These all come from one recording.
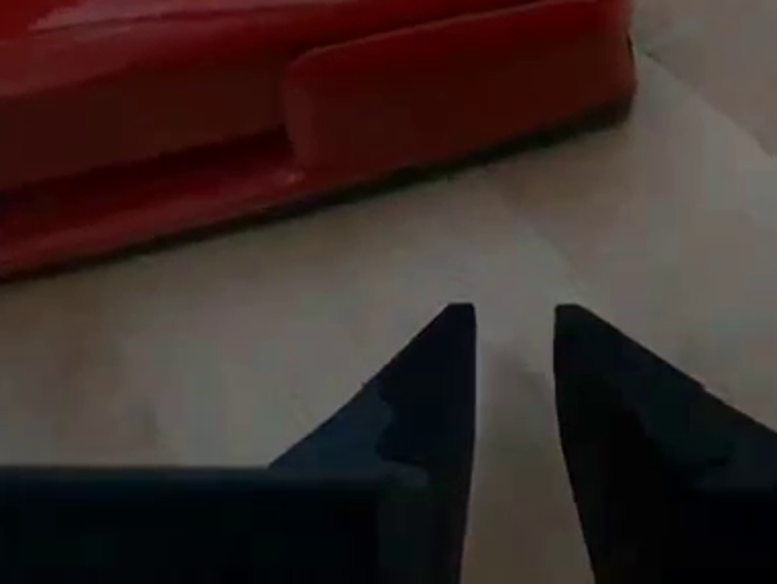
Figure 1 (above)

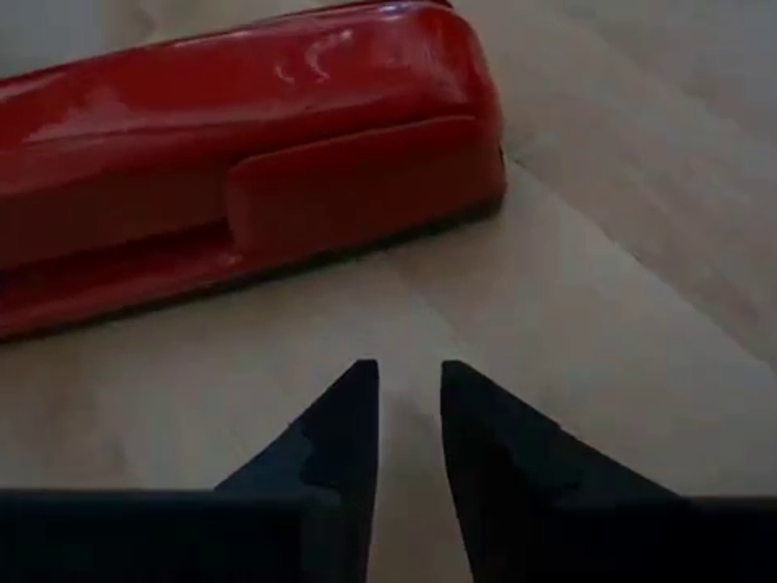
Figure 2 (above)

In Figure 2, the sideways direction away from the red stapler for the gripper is right.
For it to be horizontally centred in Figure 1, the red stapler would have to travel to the right.
